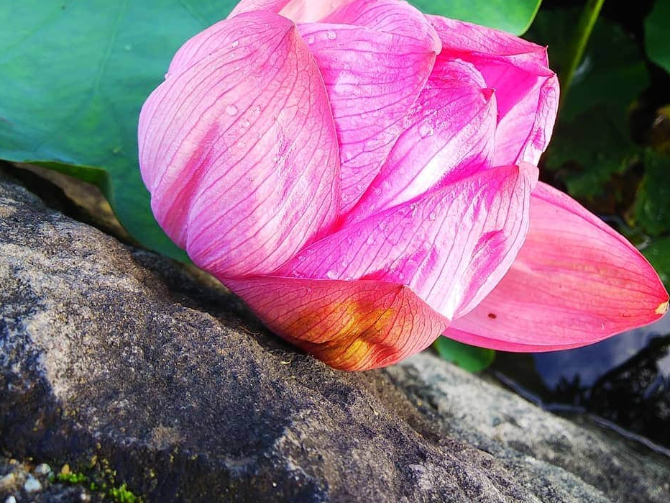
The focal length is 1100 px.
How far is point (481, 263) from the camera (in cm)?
32.6
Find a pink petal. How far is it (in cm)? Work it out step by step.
Pixel: (241, 147)
Opposite edges: (239, 273), (244, 14)
Span in pixels = sqrt((244 - 239)^2 + (273 - 14)^2) = 259 px
Real span: about 7.5 cm
Depth = focal length * real span / span in pixels = 1100 * 7.5 / 259 = 31.9 cm
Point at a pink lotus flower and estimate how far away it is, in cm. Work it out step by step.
Pixel: (379, 175)
Opposite edges: (173, 59), (643, 324)
Span in pixels = sqrt((643 - 173)^2 + (324 - 59)^2) = 540 px
Real span: about 15.8 cm
Depth = focal length * real span / span in pixels = 1100 * 15.8 / 540 = 32.2 cm
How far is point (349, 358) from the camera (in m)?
0.333
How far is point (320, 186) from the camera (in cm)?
31.8
